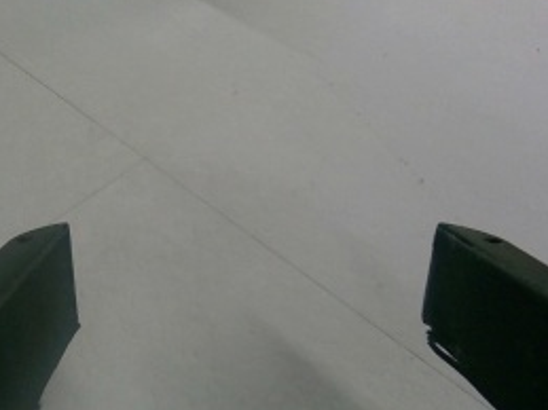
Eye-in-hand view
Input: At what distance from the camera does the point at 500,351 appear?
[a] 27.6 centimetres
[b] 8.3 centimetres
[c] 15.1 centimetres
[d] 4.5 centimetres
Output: b
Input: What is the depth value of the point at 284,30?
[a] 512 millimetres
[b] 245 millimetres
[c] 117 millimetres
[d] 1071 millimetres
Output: b
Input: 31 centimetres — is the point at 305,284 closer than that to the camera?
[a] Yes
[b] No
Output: a
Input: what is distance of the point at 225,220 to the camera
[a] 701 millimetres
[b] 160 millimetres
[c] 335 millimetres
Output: b
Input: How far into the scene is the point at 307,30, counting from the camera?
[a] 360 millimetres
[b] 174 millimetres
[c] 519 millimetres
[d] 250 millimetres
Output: d
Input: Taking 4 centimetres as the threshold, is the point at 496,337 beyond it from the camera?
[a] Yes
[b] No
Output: a
